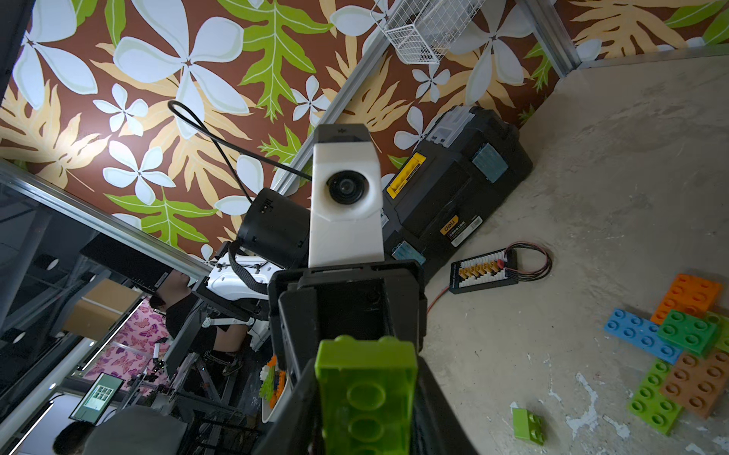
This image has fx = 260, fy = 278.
depth reading for the point at (148, 41) (centimeters): 51.0
depth of the point at (316, 90) (centimeters): 59.3
farther item, the point at (625, 240) vs the point at (417, 82): point at (417, 82)
the point at (503, 348) depth (from camera) (centimeters): 43.0
estimated 3D distance, the point at (148, 41) to the point at (543, 25) (centimeters): 87.3
camera-to-point at (543, 25) distance (centimeters): 61.3
the point at (438, 163) depth (from camera) (centimeters): 54.5
